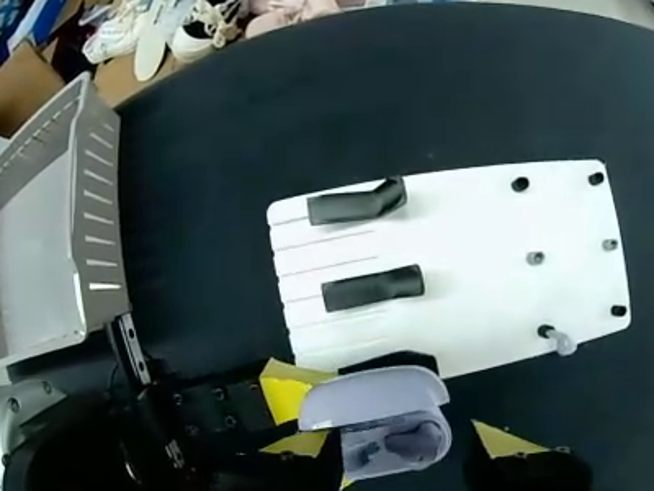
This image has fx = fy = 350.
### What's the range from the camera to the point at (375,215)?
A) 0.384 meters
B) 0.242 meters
B

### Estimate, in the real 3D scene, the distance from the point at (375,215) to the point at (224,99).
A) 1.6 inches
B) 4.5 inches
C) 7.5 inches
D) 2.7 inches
C

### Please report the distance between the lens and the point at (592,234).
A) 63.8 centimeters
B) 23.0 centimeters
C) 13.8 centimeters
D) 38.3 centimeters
B

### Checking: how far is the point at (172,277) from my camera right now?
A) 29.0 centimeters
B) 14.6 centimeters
A

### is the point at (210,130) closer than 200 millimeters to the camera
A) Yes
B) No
B

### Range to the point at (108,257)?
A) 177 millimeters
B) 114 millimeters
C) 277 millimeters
C

